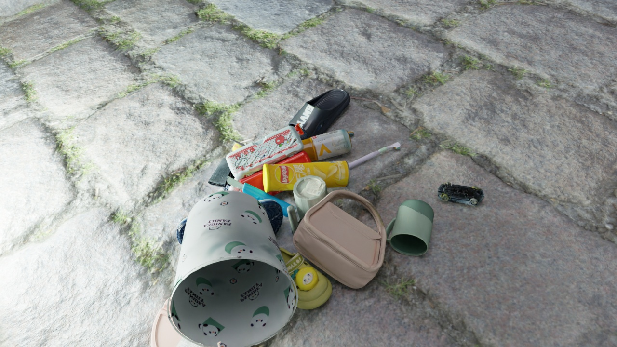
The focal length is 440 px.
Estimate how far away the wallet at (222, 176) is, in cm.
123.3
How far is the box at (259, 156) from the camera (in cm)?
115.5
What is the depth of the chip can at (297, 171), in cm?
111.4
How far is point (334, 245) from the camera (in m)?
0.944
